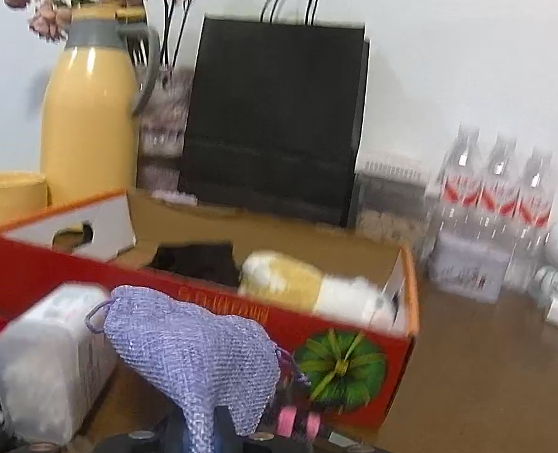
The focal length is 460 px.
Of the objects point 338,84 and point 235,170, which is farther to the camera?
point 235,170

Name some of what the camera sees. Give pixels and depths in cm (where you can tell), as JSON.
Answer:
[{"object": "plush toy", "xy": [315, 285], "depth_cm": 33.8}, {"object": "open red box", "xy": [352, 322]}, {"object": "purple pouch", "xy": [198, 359], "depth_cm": 12.9}, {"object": "table", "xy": [512, 415], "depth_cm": 31.2}]

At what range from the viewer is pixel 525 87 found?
0.635 metres

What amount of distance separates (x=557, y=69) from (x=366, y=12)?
32.0cm

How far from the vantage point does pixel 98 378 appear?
24.1 centimetres

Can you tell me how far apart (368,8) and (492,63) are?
21.1 cm

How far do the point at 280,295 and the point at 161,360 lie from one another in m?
0.202

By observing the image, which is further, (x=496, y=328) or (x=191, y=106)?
(x=191, y=106)

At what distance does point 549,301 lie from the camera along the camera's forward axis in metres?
0.566

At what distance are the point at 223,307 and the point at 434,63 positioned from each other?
1.901 feet

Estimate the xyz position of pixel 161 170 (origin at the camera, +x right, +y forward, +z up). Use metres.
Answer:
(-0.183, 0.714, 0.092)

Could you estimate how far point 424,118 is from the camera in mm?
693

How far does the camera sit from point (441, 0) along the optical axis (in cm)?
64.4

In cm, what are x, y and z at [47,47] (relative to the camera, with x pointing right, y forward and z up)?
(-47.2, 84.6, 40.5)

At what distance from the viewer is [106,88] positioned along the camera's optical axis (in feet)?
1.806

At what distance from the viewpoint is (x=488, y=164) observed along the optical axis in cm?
66.0

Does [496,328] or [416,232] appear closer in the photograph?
[496,328]

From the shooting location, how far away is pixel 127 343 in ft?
0.444
